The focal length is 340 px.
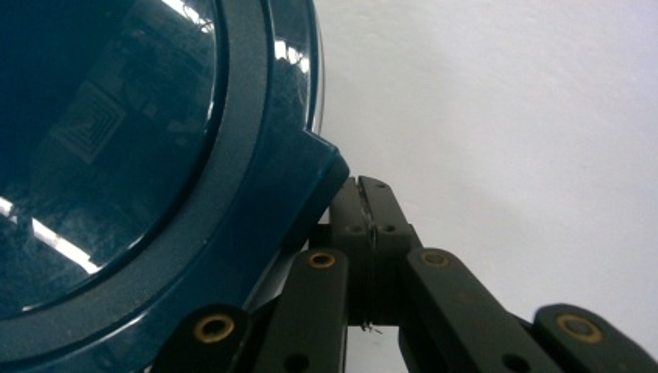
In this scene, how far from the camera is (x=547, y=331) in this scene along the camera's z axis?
0.179 feet

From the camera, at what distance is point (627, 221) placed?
0.143 metres

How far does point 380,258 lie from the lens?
8.0cm

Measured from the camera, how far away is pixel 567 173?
14.4 centimetres

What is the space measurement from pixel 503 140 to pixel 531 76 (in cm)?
3.1

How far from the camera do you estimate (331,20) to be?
0.481 feet

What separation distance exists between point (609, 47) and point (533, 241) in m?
0.091

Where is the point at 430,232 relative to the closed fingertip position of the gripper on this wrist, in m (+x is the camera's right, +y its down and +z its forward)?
(0.034, 0.013, 0.030)

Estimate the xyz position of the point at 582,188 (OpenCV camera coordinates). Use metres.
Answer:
(0.109, 0.001, 0.143)

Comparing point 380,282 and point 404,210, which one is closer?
point 380,282

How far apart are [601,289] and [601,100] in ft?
0.266

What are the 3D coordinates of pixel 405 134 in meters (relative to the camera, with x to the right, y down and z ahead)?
(0.033, -0.022, 0.144)

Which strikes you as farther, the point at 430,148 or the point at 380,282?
the point at 430,148

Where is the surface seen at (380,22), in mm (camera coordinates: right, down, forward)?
(23, -71, 147)

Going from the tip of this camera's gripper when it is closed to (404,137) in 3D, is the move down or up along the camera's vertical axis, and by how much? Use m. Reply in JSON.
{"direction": "up", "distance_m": 0.027}

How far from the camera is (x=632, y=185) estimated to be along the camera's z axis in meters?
0.144

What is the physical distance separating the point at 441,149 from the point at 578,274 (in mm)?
78

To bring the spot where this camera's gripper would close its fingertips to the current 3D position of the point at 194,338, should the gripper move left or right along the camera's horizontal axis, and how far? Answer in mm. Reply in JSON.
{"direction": "left", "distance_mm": 30}

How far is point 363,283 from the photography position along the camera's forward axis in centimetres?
8.0

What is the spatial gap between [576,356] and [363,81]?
0.121 m

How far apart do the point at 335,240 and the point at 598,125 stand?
13.7 centimetres

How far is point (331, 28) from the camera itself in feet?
0.480

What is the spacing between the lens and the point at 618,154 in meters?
0.144

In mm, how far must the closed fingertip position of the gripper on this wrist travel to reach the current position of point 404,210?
38
